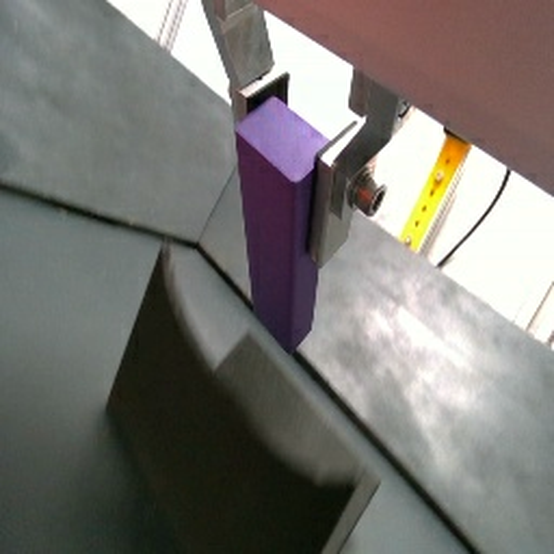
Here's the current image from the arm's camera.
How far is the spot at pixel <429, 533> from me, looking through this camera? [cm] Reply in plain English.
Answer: The spot at pixel <429, 533> lies at roughly 26.4 cm from the camera.
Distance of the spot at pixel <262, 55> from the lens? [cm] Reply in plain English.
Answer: The camera depth at the spot at pixel <262, 55> is 12.5 cm.
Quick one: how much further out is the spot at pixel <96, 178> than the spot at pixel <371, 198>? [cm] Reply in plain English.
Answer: The range offset of the spot at pixel <96, 178> beyond the spot at pixel <371, 198> is 25.2 cm.
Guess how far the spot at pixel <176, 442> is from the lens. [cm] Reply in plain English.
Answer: Looking through the camera, the spot at pixel <176, 442> is about 15.3 cm away.
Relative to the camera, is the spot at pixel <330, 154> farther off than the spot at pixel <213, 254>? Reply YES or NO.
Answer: NO.
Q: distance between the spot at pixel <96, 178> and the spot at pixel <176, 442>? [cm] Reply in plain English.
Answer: The Euclidean distance from the spot at pixel <96, 178> to the spot at pixel <176, 442> measures 28.4 cm.
